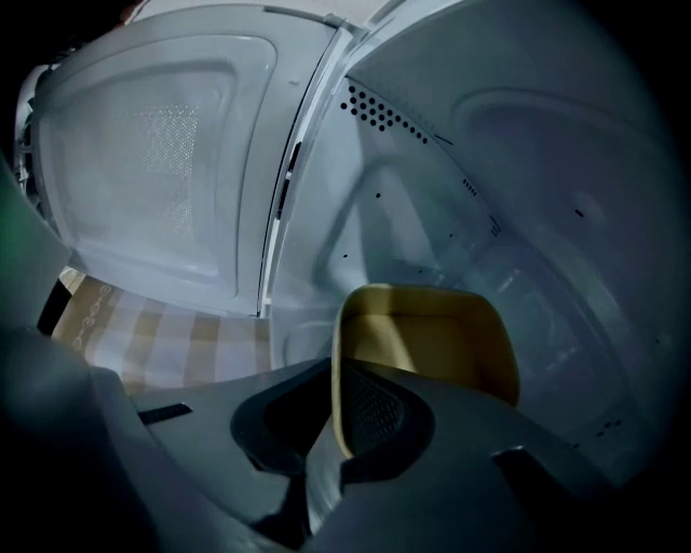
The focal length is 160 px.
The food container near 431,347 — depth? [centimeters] Along the camera's viewing axis, the food container near 431,347 is 13.6 centimeters out.
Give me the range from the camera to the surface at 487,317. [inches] The surface at 487,317 appears at a camera distance of 5.2 inches.
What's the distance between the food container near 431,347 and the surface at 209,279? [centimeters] As the crow flies, the food container near 431,347 to the surface at 209,279 is 21.7 centimeters.
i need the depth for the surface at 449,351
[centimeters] Seen from the camera, the surface at 449,351 lies at a depth of 13.6 centimeters.
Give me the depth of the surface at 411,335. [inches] From the lens, the surface at 411,335 is about 5.5 inches away.
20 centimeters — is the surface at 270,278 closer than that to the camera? Yes.
